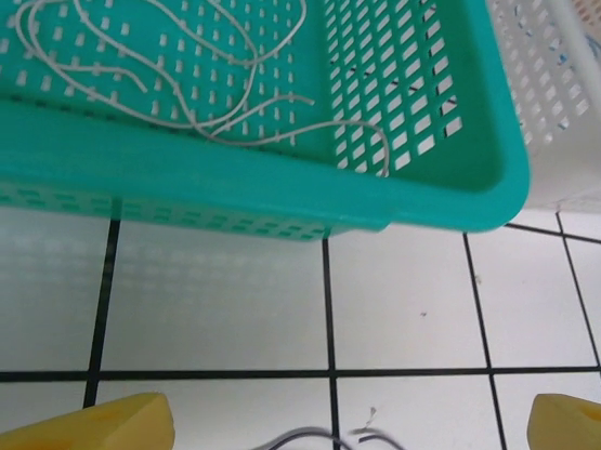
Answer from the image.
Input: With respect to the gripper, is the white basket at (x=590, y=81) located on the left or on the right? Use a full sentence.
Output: To center on the white basket at (x=590, y=81), the arm must translate right.
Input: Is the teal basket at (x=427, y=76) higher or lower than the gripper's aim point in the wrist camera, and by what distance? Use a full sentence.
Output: In the wrist camera image, the vertical offset of the teal basket at (x=427, y=76) from the gripper's pointing line is 6.1 cm up.
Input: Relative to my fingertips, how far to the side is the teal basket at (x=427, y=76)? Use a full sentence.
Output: The side offset from the fingertips to the teal basket at (x=427, y=76) works out to 3.4 cm right.
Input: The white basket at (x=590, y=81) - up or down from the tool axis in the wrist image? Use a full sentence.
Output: To face the white basket at (x=590, y=81) head-on, the arm should shift in its camera frame up.
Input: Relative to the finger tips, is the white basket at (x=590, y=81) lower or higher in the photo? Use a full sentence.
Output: The white basket at (x=590, y=81) is higher in the photo.
